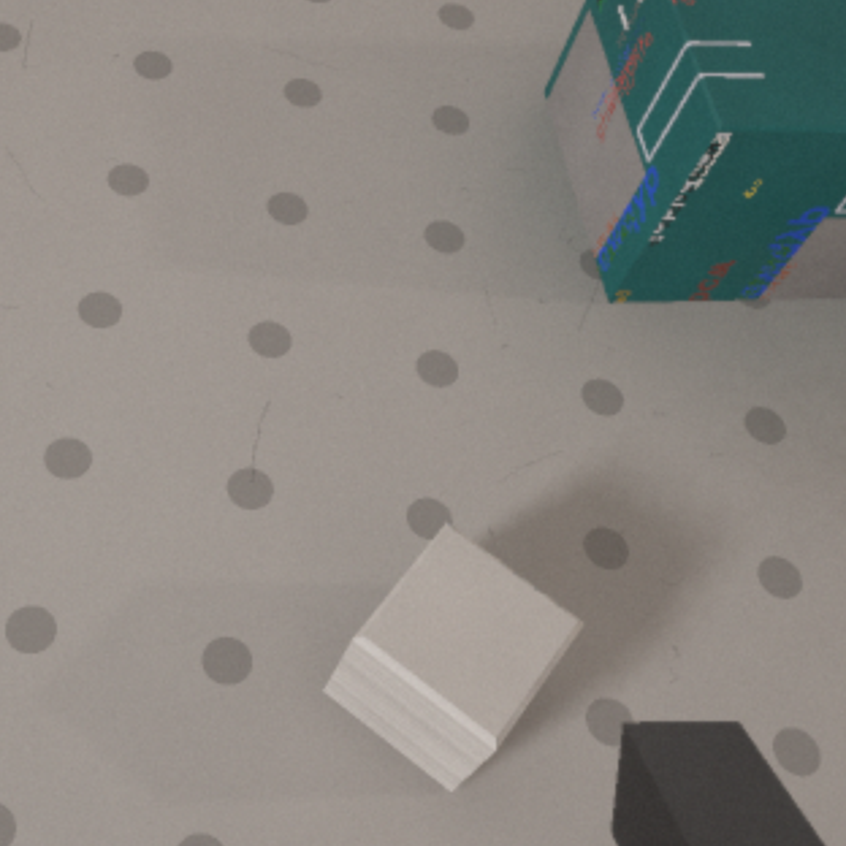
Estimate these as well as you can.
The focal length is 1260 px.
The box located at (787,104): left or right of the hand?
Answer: It's right for the box located at (787,104).
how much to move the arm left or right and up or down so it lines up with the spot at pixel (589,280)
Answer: Correction is 0.088 metres to the right and 0.002 metres up.
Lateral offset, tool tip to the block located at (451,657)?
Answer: Should be 0.038 metres to the right.
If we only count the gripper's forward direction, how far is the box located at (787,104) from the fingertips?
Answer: The box located at (787,104) is 0.181 metres ahead.
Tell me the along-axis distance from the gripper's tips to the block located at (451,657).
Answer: About 0.105 metres along the axis.
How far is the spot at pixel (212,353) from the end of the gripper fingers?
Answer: 0.188 metres in a straight line.
